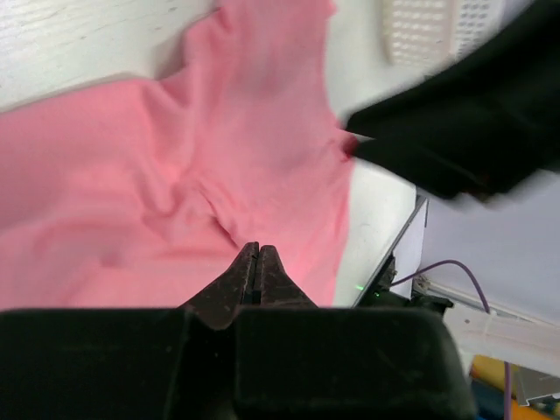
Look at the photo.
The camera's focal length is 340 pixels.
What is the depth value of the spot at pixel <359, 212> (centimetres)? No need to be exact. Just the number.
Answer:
50
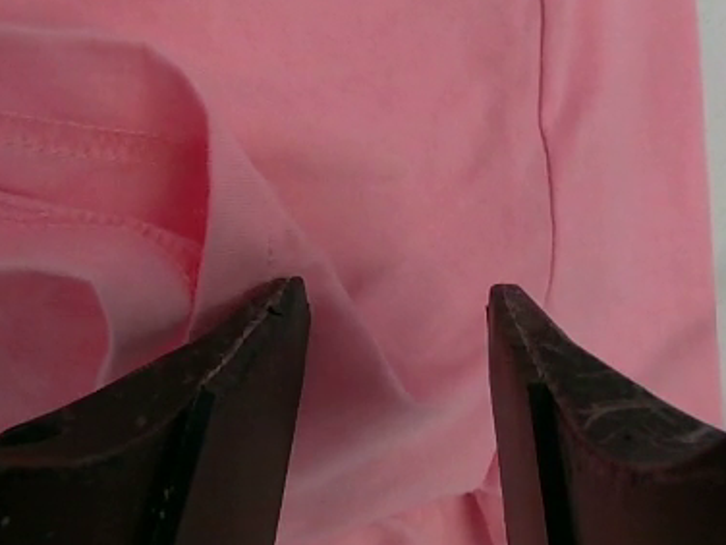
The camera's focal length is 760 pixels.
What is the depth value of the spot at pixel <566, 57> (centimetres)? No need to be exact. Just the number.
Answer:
19
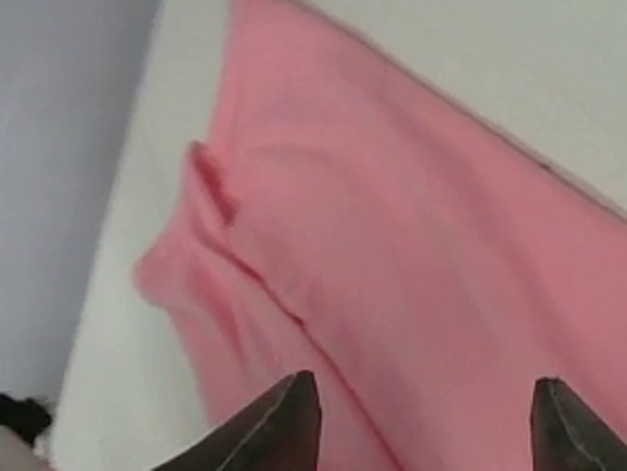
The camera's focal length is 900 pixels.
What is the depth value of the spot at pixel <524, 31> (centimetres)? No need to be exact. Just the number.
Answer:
27
